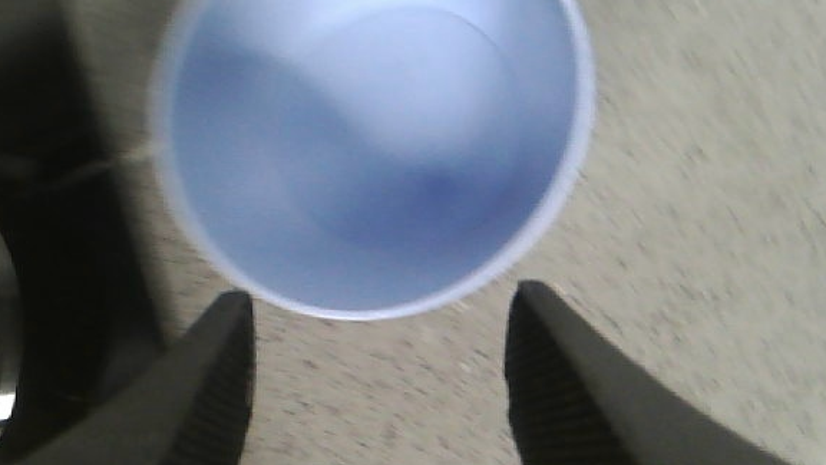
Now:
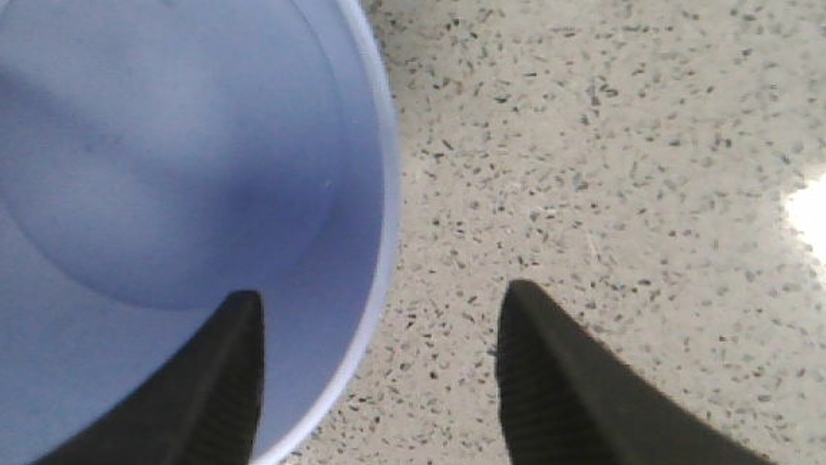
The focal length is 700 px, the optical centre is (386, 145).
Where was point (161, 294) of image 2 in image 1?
[361, 241]
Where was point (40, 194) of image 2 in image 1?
[298, 154]
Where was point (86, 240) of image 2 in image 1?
[319, 192]
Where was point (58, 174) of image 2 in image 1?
[312, 144]
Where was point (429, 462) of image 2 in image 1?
hidden
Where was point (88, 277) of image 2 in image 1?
[314, 217]
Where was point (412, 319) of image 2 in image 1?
hidden
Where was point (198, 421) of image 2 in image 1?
on the gripper
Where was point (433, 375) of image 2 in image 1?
hidden
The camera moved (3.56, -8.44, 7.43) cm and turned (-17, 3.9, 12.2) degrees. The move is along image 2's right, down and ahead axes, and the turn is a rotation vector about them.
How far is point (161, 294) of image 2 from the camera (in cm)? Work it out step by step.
Match in image 1: (361, 241)
Lens distortion: small
Without the rotation = (361, 241) rotated by (17, -3.9, -12.2) degrees = (312, 42)
Parallax in y = 42 - 294 = -252 px
Pixels from centre = 42 - 145 = -103 px
Depth = (focal length * move down - pixels from centre * move ahead) / parallax = (700 * (-8.44) - (-103) * 7.43) / (-252) = (-5908 - (-765.29)) / (-252) = -5142.71 / (-252) = 20.4 cm
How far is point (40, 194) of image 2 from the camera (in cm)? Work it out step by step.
Match in image 1: (298, 154)
Lens distortion: small
Without the rotation = (298, 154) rotated by (17, -3.9, -12.2) degrees = (226, -34)
Parallax in y = -34 - 194 = -228 px
Pixels from centre = -34 - 145 = -179 px
Depth = (focal length * move down - pixels from centre * move ahead) / parallax = (700 * (-8.44) - (-179) * 7.43) / (-228) = (-5908 - (-1329.97)) / (-228) = -4578.03 / (-228) = 20.1 cm
